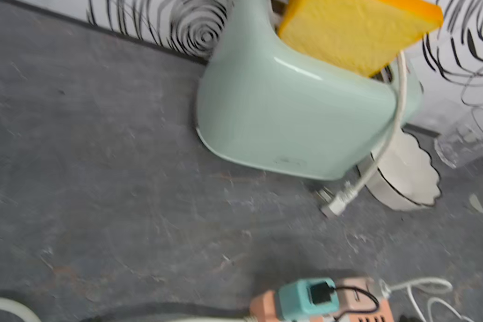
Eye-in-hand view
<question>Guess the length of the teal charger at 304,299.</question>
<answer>55 millimetres.</answer>
